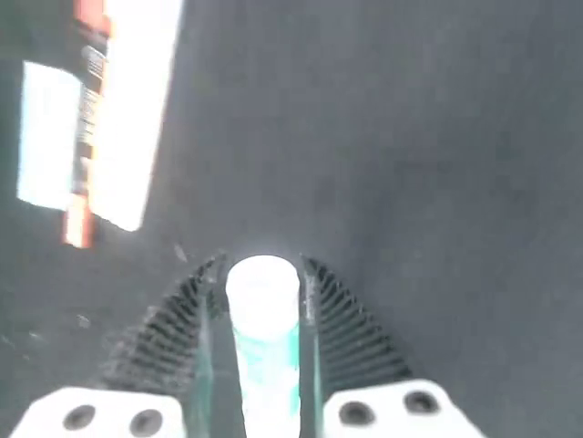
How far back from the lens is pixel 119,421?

Approx. 7.2 cm.

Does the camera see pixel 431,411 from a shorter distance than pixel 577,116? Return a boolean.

True

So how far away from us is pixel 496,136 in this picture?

Approx. 23.5 cm.

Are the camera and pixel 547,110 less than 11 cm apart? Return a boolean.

False

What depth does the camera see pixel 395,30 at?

Approx. 21.7 cm.

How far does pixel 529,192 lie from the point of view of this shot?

Approx. 24.4 cm.

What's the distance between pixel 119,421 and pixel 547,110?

Approx. 25.9 cm.

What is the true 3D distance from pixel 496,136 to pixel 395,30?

Approx. 8.3 cm.

